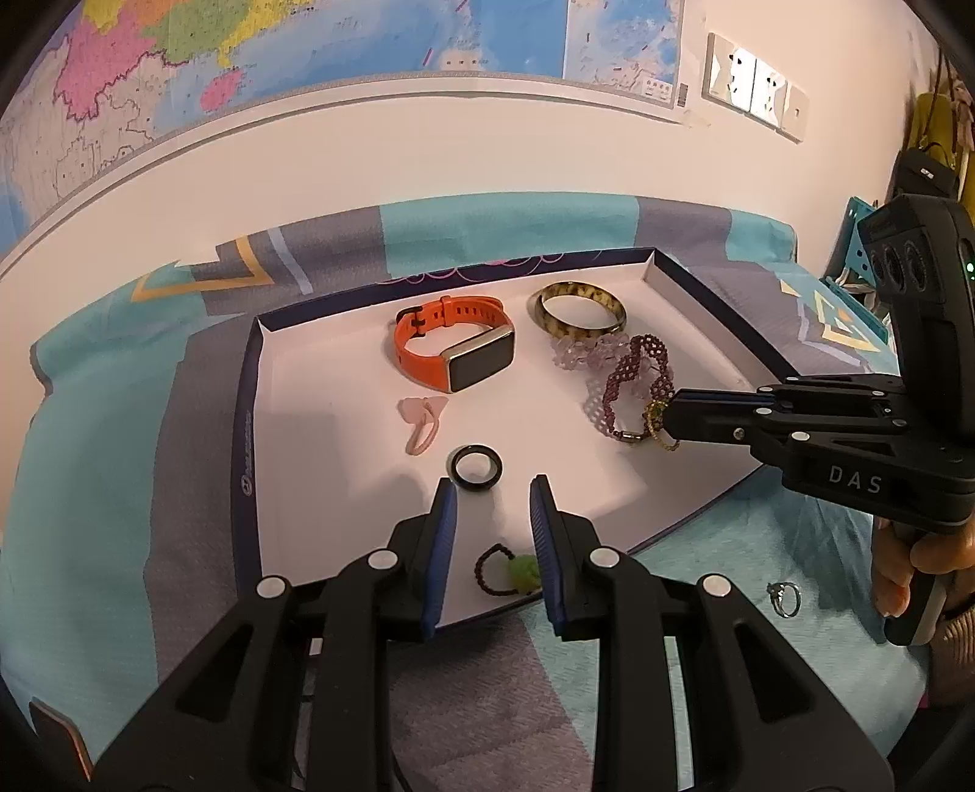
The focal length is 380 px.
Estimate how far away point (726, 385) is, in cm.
20.8
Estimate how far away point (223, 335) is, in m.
0.216
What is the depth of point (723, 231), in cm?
38.1
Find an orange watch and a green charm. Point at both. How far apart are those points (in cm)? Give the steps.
Orange watch: pixel (482, 356), depth ≈ 18.6 cm
Green charm: pixel (523, 568), depth ≈ 12.4 cm
Offset in the image plane ≈ 8.3 cm
Depth offset = 18.6 − 12.4 = 6.2 cm
Total distance = √(offset in the image plane² + depth offset²) = √(8.3² + 6.2²) = 10.4 cm
